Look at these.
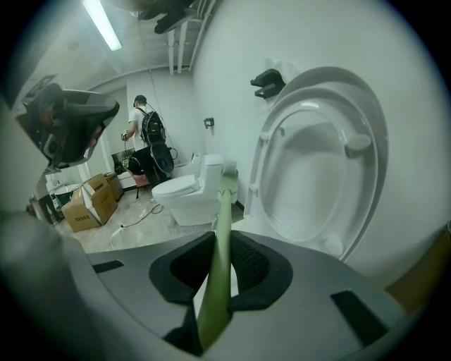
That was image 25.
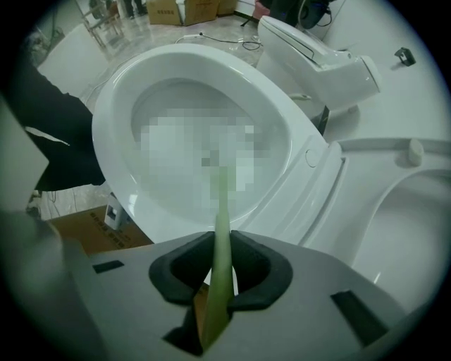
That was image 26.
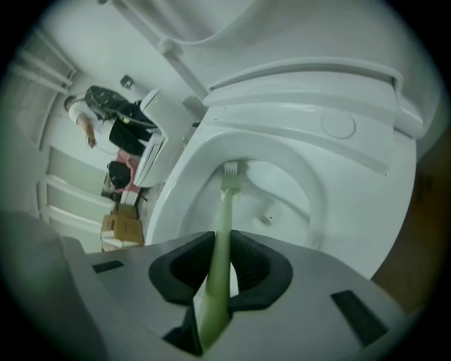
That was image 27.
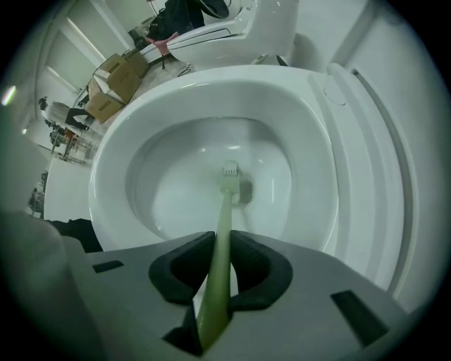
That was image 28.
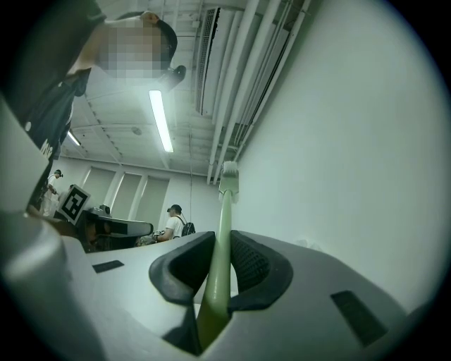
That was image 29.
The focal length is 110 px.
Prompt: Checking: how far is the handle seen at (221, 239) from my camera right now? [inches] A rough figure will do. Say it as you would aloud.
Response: Four inches.

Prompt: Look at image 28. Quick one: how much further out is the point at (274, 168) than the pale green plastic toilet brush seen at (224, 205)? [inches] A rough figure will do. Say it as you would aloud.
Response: Three inches.

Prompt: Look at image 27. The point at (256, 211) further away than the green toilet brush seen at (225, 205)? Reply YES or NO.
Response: YES.

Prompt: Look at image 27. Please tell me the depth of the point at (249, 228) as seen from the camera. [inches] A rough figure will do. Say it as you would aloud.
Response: Thirteen inches.

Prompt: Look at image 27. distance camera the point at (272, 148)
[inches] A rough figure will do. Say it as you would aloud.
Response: Six inches.

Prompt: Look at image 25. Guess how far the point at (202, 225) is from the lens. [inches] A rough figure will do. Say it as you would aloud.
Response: Forty inches.

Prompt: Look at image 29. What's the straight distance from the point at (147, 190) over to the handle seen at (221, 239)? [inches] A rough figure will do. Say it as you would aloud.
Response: One hundred twenty-six inches.

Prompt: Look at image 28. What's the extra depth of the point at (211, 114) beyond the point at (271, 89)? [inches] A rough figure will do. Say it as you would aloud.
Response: Three inches.

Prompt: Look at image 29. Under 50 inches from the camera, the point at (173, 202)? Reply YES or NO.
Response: NO.

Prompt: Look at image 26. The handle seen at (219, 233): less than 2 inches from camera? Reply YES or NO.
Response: NO.

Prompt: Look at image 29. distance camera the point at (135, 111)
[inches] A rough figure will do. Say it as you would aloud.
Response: Fifty-four inches.

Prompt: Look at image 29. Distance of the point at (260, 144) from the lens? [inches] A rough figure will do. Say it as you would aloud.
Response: Forty-seven inches.

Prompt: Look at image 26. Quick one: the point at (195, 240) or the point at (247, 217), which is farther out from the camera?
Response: The point at (247, 217).

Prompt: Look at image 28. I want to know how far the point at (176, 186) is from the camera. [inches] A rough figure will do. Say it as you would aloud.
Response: Eleven inches.

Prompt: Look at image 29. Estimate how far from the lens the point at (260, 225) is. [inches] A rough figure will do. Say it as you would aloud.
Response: Thirty-eight inches.

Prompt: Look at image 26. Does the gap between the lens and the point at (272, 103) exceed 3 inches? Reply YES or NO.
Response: YES.

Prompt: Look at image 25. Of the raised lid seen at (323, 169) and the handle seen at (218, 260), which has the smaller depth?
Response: The handle.

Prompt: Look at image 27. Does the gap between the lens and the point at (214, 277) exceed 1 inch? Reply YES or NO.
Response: YES.

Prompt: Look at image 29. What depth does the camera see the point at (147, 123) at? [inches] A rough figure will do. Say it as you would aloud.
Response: Fifty-nine inches.

